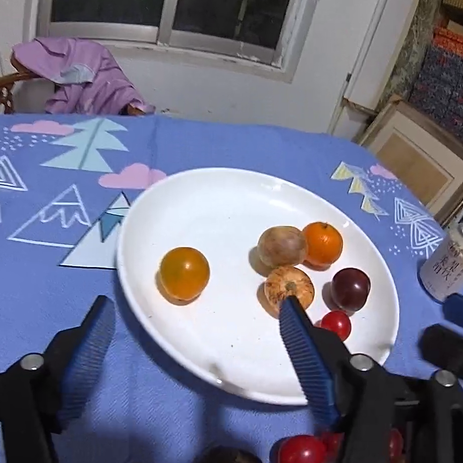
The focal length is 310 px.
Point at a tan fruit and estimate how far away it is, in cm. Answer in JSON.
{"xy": [282, 245], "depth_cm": 25.2}
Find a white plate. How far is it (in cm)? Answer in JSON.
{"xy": [221, 336], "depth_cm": 21.7}
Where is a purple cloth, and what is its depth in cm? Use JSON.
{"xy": [93, 85], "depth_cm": 84.1}
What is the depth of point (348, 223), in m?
0.319
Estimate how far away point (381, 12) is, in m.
0.974
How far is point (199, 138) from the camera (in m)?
0.451
